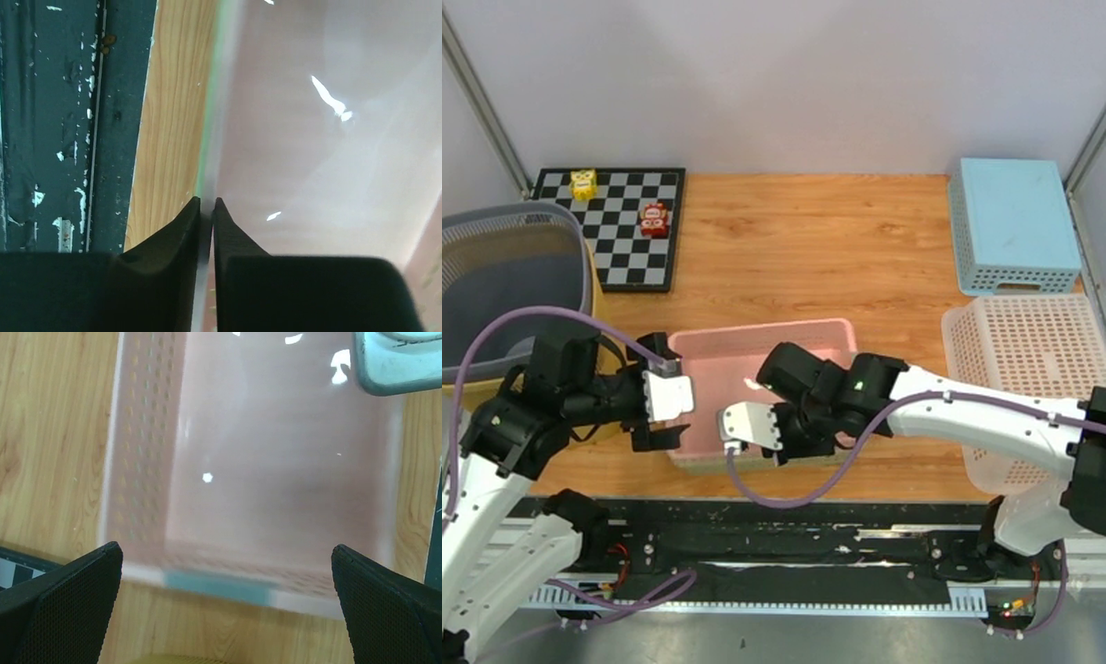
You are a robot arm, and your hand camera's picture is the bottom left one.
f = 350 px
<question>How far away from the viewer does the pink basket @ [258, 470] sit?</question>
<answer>~35.3 cm</answer>
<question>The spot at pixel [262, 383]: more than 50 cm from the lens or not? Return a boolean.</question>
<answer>False</answer>
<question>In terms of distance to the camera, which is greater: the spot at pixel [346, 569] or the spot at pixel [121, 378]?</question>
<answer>The spot at pixel [121, 378]</answer>
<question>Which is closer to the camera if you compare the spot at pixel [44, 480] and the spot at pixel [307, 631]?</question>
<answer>The spot at pixel [307, 631]</answer>
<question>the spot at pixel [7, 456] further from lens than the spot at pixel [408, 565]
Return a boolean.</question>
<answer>True</answer>
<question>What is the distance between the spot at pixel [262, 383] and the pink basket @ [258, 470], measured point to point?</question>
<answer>~8.9 cm</answer>
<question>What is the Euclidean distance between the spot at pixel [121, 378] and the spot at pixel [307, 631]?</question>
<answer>~28.6 cm</answer>
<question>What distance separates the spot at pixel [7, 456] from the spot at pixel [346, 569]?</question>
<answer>~54.1 cm</answer>
